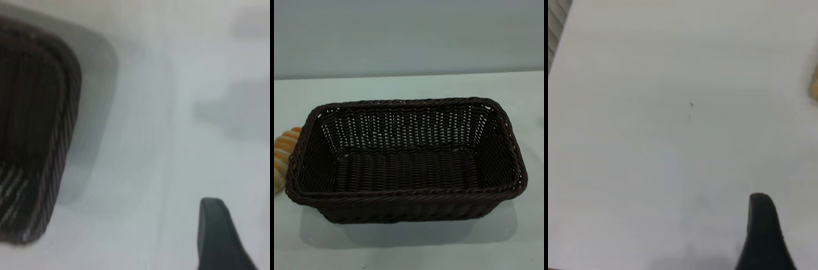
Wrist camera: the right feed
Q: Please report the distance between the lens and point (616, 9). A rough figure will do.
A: about 56 centimeters
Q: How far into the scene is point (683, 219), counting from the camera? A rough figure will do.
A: about 43 centimeters
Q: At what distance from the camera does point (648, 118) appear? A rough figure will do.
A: about 48 centimeters
